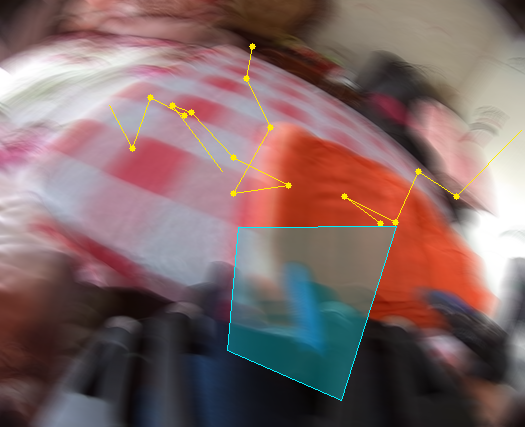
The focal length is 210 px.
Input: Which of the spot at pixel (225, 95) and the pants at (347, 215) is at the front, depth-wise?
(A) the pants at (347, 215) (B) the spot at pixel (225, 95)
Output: (A)
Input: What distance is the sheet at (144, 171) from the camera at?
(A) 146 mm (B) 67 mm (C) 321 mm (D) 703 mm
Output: (A)
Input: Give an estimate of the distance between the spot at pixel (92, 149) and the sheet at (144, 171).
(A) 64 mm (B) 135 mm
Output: (A)
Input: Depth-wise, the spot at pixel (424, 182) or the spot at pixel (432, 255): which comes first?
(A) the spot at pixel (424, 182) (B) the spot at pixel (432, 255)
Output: (B)
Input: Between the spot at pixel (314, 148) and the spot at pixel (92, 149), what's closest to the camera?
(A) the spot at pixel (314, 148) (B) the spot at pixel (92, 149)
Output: (B)
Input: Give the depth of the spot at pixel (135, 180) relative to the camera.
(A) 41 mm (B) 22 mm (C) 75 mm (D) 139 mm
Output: (D)
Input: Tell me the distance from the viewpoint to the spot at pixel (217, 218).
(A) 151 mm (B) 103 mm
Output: (A)
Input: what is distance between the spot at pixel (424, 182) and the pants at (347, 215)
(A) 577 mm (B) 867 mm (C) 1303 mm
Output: (A)
